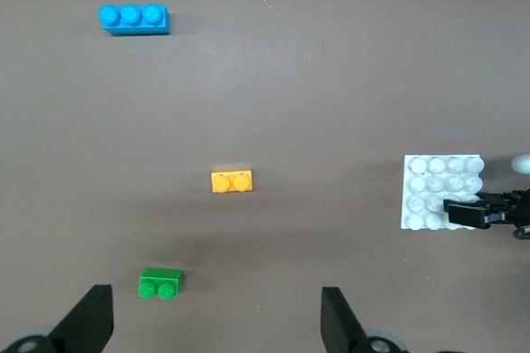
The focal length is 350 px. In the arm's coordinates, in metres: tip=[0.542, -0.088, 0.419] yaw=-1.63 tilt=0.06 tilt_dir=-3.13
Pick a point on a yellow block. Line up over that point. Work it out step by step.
Yellow block: pixel (236, 180)
Going straight down, the gripper lands at: (233, 160)
Gap right in the image ~ 0.004 m
Gap up in the image ~ -0.023 m
Image right, in the arm's axes = (cos(yaw), sin(yaw)) = (cos(-1.63), sin(-1.63)) = (-0.059, -0.998)
Image up, in the arm's axes = (-sin(yaw), cos(yaw)) = (0.998, -0.059)
Move = gap right * image right + gap up * image up = 0.004 * (-0.059, -0.998) + (-0.023) * (0.998, -0.059) = (-0.023, -0.003) m
Target = tip + move = (0.542, -0.088) + (-0.023, -0.003) = (0.519, -0.091) m
Length of the move = sqrt((-0.023)**2 + (-0.003)**2) = 0.023 m
Lined up before the move (within 0.02 m)? 0.023 >= 0.02, so no
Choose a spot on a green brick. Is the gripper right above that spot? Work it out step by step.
Green brick: pixel (161, 282)
Going straight down, the gripper lands at: (233, 160)
Gap right in the image ~ -0.118 m
Gap up in the image ~ -0.187 m
Image right, in the arm's axes = (cos(yaw), sin(yaw)) = (cos(-1.63), sin(-1.63)) = (-0.059, -0.998)
Image up, in the arm's axes = (-sin(yaw), cos(yaw)) = (0.998, -0.059)
Move = gap right * image right + gap up * image up = -0.118 * (-0.059, -0.998) + (-0.187) * (0.998, -0.059) = (-0.180, 0.129) m
Target = tip + move = (0.542, -0.088) + (-0.180, 0.129) = (0.362, 0.041) m
Length of the move = sqrt((-0.180)**2 + 0.129**2) = 0.221 m
Lined up (within 0.02 m)? 0.221 >= 0.02, so no
